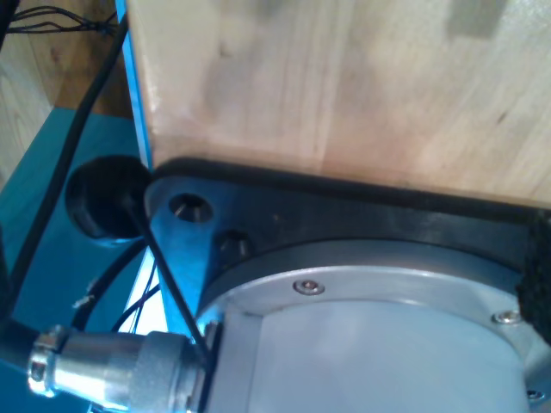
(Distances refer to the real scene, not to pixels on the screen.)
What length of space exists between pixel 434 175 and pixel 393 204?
0.44 inches

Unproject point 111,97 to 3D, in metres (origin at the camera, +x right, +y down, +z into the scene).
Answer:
(-0.339, -0.235, 1.105)

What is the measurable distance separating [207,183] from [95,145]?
3.408 ft

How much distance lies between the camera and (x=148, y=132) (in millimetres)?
125

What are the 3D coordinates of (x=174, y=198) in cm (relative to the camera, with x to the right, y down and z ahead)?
(-2.5, -0.3, 13.1)

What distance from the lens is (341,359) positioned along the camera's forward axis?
0.423ft

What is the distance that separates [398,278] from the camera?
0.133 metres

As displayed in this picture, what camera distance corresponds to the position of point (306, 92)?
108 millimetres

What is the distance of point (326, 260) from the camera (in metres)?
0.132

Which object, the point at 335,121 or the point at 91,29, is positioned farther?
the point at 91,29

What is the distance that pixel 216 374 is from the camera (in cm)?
14.2

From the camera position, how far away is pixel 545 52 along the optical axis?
0.094 m

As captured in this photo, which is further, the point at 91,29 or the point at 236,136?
the point at 91,29

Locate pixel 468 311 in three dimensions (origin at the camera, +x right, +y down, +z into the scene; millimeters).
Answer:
(52, 27, 141)

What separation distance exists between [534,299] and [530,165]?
0.112 ft

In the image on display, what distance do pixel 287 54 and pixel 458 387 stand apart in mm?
87

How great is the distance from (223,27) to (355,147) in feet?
0.127

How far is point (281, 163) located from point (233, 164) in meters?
0.012

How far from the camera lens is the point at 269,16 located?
0.097 metres

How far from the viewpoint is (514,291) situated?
0.133 m
